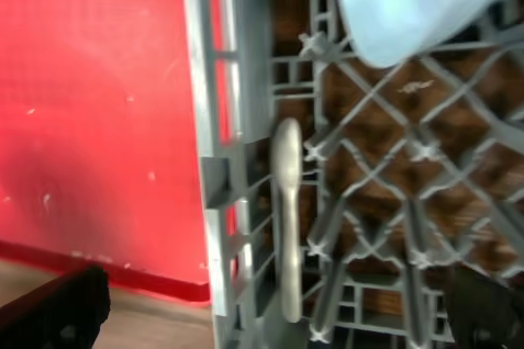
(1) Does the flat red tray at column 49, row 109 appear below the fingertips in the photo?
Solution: No
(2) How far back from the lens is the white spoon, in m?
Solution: 0.264 meters
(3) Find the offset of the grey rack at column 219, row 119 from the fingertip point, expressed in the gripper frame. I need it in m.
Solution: 0.031 meters to the left, then 0.007 meters up, then 0.109 meters forward
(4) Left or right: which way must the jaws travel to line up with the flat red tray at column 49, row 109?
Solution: Left
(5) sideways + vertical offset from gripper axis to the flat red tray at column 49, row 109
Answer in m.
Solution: 0.221 meters to the left, then 0.035 meters down
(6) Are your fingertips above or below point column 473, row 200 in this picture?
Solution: Below
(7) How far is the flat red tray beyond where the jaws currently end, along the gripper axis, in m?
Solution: 0.256 meters
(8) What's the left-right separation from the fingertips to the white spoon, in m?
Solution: 0.009 meters to the right
